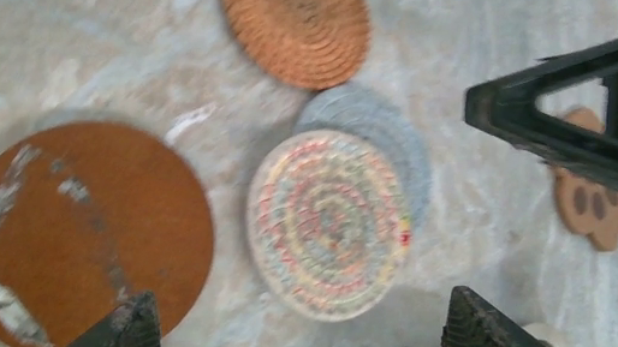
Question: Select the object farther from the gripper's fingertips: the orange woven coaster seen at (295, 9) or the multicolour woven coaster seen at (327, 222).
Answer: The orange woven coaster

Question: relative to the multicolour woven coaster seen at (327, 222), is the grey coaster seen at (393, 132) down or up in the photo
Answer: Up

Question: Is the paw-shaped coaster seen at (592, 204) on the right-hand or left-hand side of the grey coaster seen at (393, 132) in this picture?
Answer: Right

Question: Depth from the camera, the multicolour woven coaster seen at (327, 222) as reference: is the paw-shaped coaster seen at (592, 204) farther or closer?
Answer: Farther

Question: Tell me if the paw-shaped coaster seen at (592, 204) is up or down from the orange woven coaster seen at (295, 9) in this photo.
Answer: Down

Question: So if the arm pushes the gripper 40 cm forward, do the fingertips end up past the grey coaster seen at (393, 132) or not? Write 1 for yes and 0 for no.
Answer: 1

